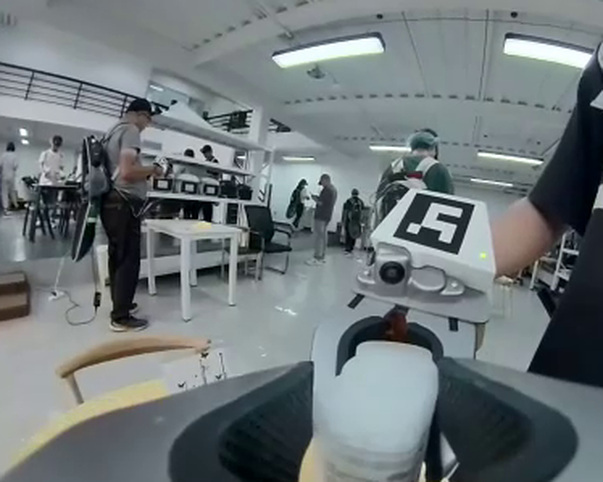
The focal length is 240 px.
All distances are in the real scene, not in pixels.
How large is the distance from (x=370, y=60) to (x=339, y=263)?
3.377 meters

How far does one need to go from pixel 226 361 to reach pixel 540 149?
18.577 ft

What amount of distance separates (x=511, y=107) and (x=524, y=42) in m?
1.834

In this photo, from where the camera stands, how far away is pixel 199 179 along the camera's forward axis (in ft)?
10.044

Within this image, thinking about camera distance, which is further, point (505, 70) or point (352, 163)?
point (352, 163)

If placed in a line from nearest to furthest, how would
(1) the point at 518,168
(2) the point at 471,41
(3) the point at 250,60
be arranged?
1. (2) the point at 471,41
2. (3) the point at 250,60
3. (1) the point at 518,168

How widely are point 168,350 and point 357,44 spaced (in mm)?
2442

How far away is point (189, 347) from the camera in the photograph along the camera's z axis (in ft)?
2.049

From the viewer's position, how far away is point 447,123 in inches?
136.80

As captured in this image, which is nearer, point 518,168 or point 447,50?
point 447,50

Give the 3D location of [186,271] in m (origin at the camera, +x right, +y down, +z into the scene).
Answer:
(-0.939, 0.241, 1.983)

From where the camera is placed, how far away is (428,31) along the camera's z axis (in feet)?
5.441

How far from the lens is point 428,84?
255.5 centimetres

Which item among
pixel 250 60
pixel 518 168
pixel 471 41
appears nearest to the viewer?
pixel 471 41

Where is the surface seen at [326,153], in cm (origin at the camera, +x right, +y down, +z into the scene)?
(50.1, -194.5, 526.9)

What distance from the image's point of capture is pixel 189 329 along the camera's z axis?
1937mm

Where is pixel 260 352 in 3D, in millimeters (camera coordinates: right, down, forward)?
(-327, 809, 1747)

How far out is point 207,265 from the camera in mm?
3176

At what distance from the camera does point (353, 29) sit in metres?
1.958

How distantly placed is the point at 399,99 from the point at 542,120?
224.2 centimetres

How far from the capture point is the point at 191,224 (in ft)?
7.883

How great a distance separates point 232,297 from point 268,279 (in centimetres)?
91.4

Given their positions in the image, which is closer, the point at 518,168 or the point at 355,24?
the point at 355,24
